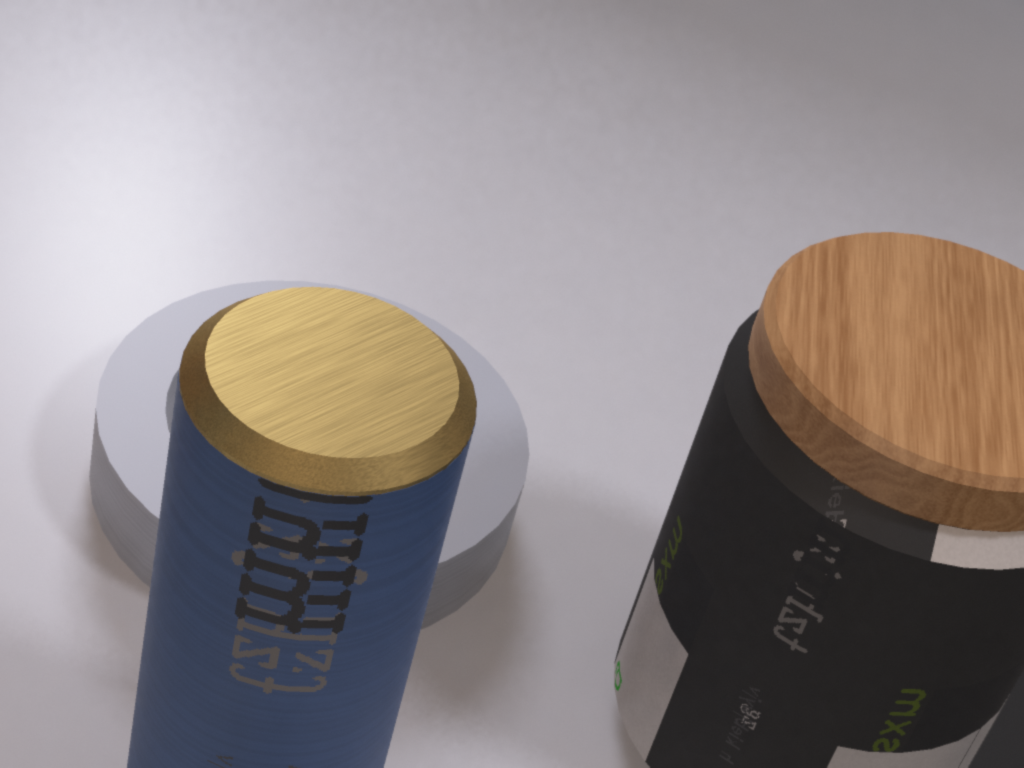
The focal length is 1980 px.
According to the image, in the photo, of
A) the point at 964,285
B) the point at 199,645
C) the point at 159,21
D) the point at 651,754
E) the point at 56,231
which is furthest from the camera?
the point at 159,21

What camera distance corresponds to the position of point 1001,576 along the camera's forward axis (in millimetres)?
393

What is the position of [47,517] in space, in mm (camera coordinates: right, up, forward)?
(-115, -33, 488)

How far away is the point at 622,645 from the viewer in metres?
0.476

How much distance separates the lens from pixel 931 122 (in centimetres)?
72.2

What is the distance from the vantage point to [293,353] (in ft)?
1.141

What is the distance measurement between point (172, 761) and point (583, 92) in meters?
0.360

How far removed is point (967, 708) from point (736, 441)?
80 millimetres

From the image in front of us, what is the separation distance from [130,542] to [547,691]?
10.7 centimetres

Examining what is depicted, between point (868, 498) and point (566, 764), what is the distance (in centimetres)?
11.5

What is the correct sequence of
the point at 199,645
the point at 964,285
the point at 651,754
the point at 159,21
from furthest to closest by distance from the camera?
the point at 159,21, the point at 651,754, the point at 964,285, the point at 199,645

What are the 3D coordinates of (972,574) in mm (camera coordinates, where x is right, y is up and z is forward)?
(91, -38, 391)

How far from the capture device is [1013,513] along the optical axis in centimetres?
38.5

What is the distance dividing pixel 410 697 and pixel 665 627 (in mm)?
67

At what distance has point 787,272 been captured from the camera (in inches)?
16.40

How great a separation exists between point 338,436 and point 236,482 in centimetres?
1.9

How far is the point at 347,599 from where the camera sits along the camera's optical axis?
34.9cm

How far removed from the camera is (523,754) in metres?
0.464

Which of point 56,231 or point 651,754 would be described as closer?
point 651,754

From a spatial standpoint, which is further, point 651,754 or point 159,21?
point 159,21

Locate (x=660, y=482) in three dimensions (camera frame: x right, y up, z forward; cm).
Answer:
(4.1, -2.7, 54.5)

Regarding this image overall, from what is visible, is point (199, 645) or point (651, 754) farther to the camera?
point (651, 754)

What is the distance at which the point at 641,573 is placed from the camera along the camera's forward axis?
1.695 ft
